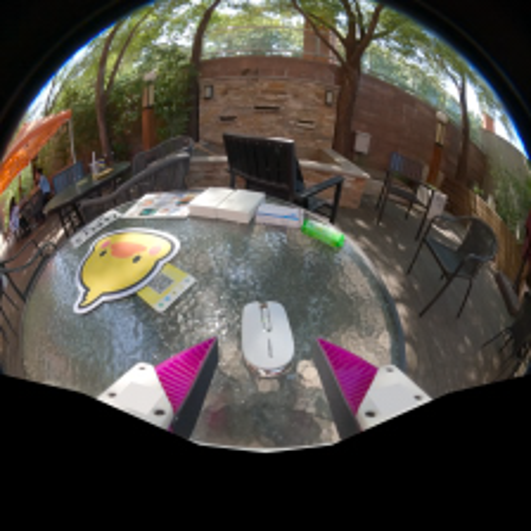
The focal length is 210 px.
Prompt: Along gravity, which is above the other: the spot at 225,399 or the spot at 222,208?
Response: the spot at 222,208

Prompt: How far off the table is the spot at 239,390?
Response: 0.0 centimetres

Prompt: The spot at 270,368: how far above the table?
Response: 1.8 centimetres

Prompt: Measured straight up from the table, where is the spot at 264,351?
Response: 2.0 centimetres

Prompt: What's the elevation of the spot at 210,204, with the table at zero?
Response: 2.8 centimetres

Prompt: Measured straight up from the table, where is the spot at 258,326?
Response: 1.7 centimetres

